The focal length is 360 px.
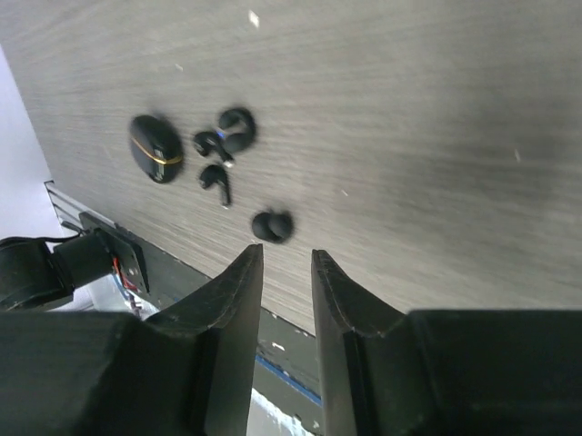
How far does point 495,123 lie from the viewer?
118 mm

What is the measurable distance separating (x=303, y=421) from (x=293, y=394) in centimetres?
2.6

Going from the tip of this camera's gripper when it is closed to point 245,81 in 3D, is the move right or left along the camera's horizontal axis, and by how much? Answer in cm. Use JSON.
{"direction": "left", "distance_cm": 2.3}

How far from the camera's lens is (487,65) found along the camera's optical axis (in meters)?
0.11

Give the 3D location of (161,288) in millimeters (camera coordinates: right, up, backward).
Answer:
(-152, -83, -413)

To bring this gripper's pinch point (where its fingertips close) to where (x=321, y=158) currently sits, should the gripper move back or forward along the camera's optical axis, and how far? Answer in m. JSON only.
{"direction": "forward", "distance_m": 0.027}

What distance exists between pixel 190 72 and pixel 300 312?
17.1 centimetres

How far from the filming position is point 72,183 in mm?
533

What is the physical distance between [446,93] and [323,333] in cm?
9.3

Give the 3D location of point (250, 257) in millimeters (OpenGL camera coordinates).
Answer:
(-15, -15, -130)

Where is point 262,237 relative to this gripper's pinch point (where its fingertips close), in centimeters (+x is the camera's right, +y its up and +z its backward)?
(-1.5, 0.6, -6.5)

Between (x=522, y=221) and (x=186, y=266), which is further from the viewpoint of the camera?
(x=186, y=266)

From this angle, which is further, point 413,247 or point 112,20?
point 112,20

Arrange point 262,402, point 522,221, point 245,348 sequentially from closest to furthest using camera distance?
1. point 245,348
2. point 522,221
3. point 262,402

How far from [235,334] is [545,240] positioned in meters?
0.11

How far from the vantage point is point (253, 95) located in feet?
0.64

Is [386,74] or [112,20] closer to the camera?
[386,74]

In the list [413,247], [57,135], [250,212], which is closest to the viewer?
[413,247]

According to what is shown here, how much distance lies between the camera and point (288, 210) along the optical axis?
0.21 m

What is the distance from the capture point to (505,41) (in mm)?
108

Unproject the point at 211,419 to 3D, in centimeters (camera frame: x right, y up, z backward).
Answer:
(-1.6, -3.9, -6.9)

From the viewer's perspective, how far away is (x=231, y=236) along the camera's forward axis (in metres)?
0.26

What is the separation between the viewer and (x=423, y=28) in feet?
0.40

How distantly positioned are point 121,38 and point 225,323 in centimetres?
28.1

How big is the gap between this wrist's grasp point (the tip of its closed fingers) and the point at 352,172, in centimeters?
5.3

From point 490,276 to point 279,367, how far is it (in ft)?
0.65

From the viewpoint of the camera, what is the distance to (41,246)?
0.42 meters
